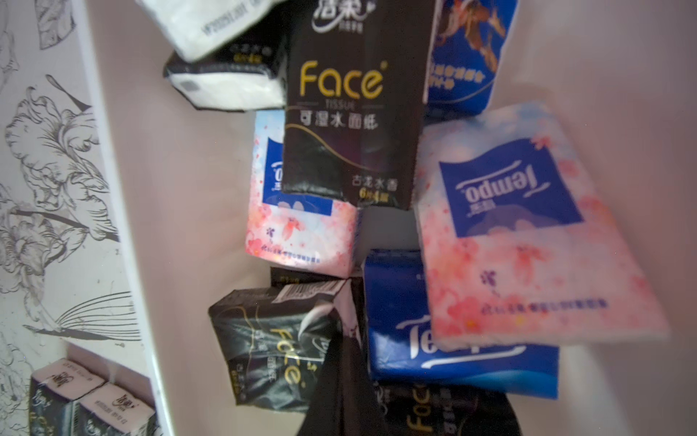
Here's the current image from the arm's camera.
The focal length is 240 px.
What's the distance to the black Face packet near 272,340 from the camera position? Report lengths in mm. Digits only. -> 95
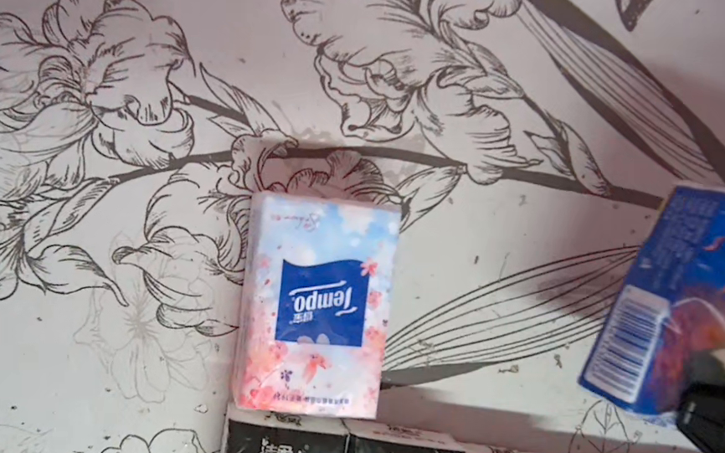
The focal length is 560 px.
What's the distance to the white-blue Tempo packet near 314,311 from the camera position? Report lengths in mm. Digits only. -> 203
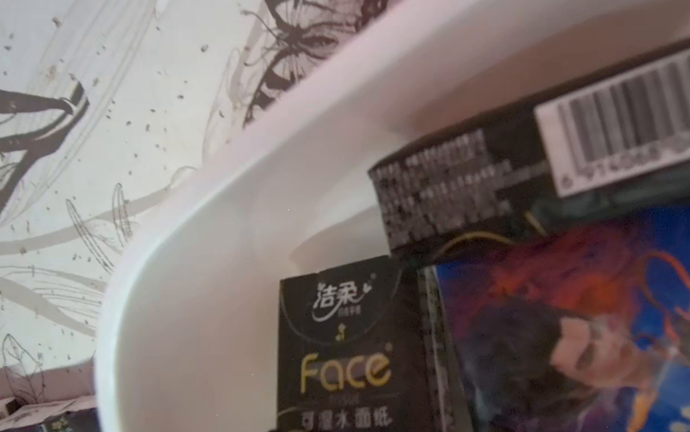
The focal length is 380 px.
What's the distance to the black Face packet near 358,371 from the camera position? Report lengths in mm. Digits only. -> 92
